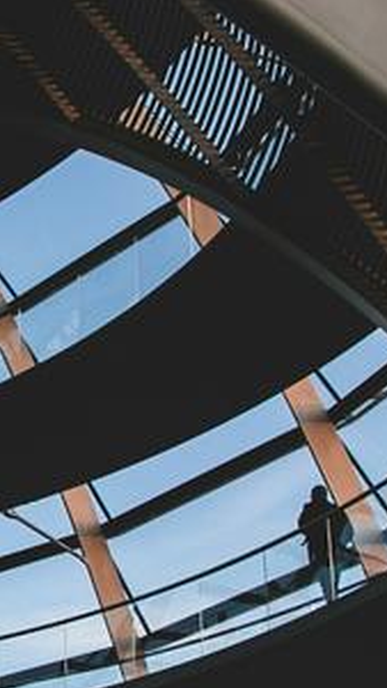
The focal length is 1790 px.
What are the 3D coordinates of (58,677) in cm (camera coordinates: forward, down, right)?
(2361, 441, -179)

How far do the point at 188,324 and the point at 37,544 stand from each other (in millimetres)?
9024

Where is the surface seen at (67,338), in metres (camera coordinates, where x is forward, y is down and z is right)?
(23.76, -0.08, -1.67)

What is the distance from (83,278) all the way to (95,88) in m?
6.38

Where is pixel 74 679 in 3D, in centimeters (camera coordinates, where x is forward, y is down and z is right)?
(2332, 439, -156)

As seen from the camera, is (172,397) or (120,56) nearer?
(120,56)

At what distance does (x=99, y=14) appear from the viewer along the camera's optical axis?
1545 cm

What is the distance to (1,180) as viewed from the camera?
2224 centimetres

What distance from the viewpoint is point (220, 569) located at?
22.8m

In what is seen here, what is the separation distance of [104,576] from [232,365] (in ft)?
21.8

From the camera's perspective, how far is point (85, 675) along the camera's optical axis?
23104 mm

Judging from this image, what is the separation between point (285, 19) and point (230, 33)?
8.33 m

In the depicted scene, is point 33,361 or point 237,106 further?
point 33,361

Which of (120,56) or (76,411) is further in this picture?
(76,411)

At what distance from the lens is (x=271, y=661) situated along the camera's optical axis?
64.0 feet

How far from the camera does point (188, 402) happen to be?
2132 centimetres

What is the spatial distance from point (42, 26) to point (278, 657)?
23.7 ft

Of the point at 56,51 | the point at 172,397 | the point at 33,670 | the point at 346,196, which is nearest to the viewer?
the point at 346,196

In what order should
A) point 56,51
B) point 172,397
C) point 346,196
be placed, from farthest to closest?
point 172,397, point 56,51, point 346,196

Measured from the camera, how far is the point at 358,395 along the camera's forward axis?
22636 millimetres

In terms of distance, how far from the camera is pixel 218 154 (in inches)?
570

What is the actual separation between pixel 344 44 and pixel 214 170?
797 centimetres

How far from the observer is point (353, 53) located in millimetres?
6648
